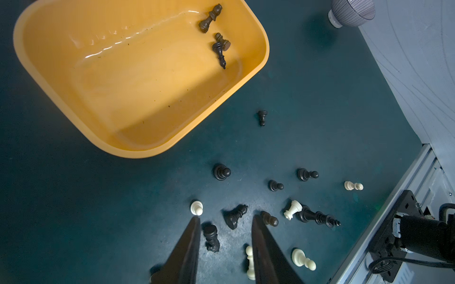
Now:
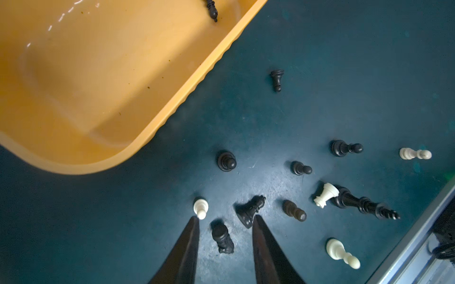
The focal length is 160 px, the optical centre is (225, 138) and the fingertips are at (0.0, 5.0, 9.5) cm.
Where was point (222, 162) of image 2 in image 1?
[218, 172]
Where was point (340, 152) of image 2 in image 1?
[303, 177]
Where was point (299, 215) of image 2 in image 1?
[273, 221]
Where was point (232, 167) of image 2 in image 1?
[227, 175]
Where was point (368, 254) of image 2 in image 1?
[323, 266]
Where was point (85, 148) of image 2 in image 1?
[114, 143]
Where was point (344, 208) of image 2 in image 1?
[305, 222]
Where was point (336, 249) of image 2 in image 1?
[299, 256]
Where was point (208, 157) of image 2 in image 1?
[206, 167]
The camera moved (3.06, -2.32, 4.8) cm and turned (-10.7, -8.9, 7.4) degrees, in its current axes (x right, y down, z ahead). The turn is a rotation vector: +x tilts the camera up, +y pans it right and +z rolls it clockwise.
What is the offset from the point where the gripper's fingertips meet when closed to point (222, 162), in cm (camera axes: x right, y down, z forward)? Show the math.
Same point in image 1: (218, 172)
Lens distortion: small
Corrected for the turn = (218, 172) rotated by (10.7, 8.9, -7.4) degrees = (245, 141)
Shift in x = 245 - 222 = 23 px
Pixels from centre = 245 - 225 = 20 px
Depth = (focal length · move right - pixels from centre · move ahead) / shift = (160 · 3.06 - 20 · 4.8) / 23 = (489.6 - 96) / 23 = 393.6 / 23 = 17.1 cm
Right of the camera ≈ -0.3 cm
Down from the camera ≈ 2.4 cm
From the fingertips = (right, down, depth) - fingertips = (-0.3, 2.4, 17.1) - (0.0, 5.0, 9.5) = (-0.3, -2.6, 7.6) cm
Would closing now pinch that exact spot? no
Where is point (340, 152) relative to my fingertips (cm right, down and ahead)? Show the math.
Same point in image 1: (303, 177)
Lens distortion: small, but non-square pixels can throw off triangulation
Estimated depth ≈ 20.1 cm
Right of the camera ≈ 14.5 cm
Down from the camera ≈ 1.6 cm
From the fingertips = (right, down, depth) - fingertips = (14.5, 1.6, 20.1) - (0.0, 5.0, 9.5) = (14.5, -3.4, 10.6) cm
Would closing now pinch that exact spot? no
